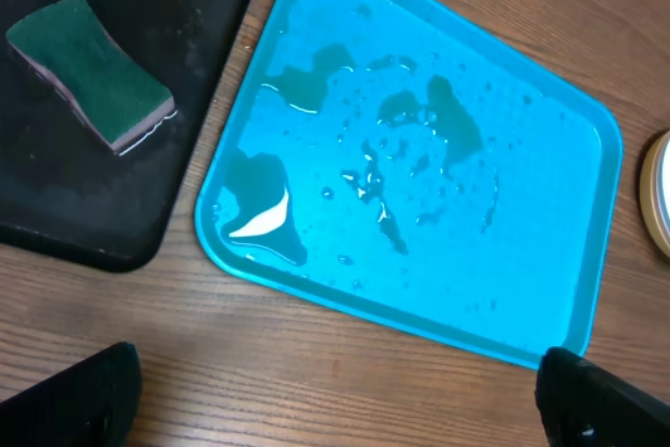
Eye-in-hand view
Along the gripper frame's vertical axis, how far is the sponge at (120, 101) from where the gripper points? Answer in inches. Up: 1.0 in
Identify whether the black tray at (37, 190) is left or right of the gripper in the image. Left
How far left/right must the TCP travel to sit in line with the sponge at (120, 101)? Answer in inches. Left: 5.8 in
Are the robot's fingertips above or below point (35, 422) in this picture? Above
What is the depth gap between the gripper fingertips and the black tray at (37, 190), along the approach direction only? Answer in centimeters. 18.5 cm
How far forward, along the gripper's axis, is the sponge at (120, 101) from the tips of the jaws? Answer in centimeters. 21.0 cm
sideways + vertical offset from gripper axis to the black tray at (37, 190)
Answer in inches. Left: 8.1 in / down: 1.2 in
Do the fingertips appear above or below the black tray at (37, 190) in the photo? Below
